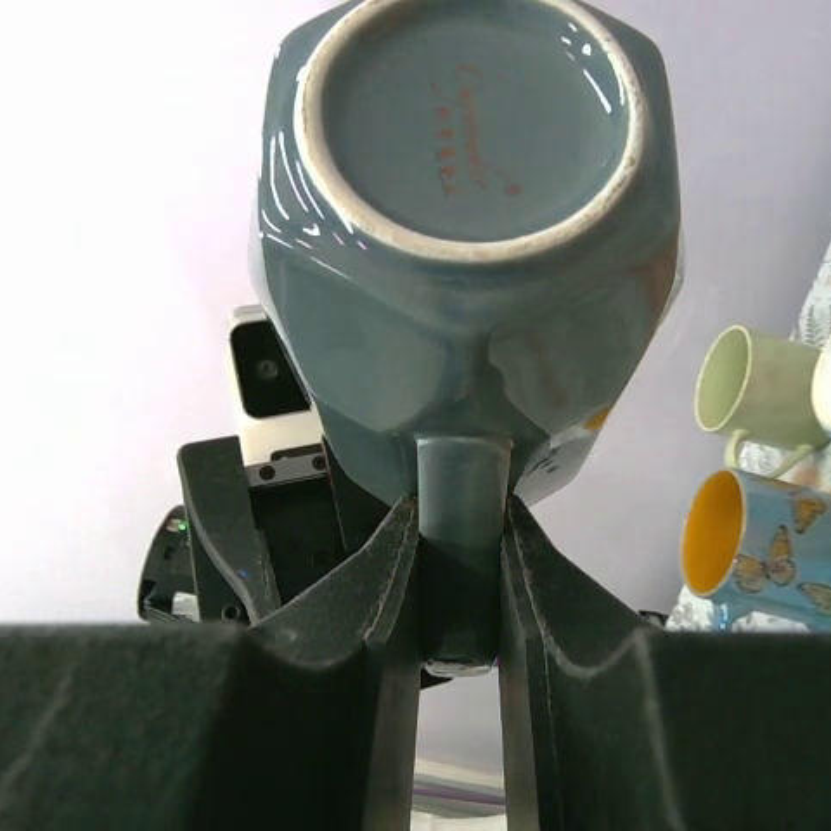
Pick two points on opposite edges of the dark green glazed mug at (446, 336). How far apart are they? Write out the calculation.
True size ≈ 5.4 cm
Edges: (283, 336), (651, 336)
Size in the image = 651 − 283 = 368 px
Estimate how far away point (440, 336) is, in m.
0.09
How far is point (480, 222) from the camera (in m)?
0.09
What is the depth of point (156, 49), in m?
0.60
